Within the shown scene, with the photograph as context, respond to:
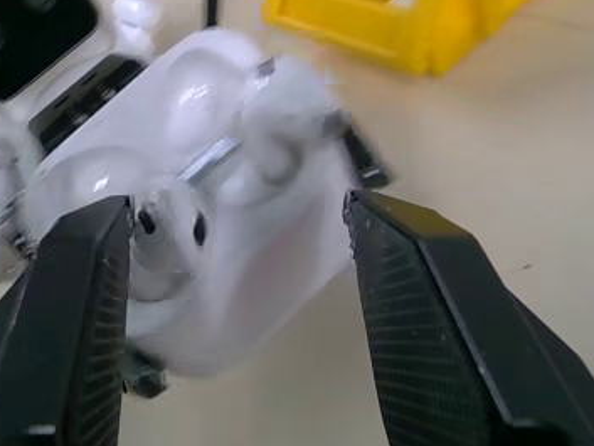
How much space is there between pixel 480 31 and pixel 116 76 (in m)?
0.236

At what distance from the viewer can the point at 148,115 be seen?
0.156 metres

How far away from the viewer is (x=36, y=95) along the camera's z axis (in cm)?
18.7

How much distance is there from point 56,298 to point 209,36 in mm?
107

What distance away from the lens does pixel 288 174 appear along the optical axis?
0.442 ft

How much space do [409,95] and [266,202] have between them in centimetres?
25.0

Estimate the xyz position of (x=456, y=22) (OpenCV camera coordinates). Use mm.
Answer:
(81, -102, 343)

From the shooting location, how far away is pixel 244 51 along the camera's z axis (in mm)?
151

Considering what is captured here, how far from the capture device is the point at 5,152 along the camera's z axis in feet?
0.735

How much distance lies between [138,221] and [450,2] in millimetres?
254

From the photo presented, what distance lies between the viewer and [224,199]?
13.7cm

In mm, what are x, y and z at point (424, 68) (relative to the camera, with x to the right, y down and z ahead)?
(65, -79, 343)

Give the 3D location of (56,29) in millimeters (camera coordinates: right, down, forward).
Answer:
(-67, -54, 175)

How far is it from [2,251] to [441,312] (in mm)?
202

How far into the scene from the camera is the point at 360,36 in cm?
35.8

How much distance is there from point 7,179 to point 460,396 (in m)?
0.199

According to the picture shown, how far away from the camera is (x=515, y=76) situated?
351 millimetres

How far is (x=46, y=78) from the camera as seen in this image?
185 millimetres
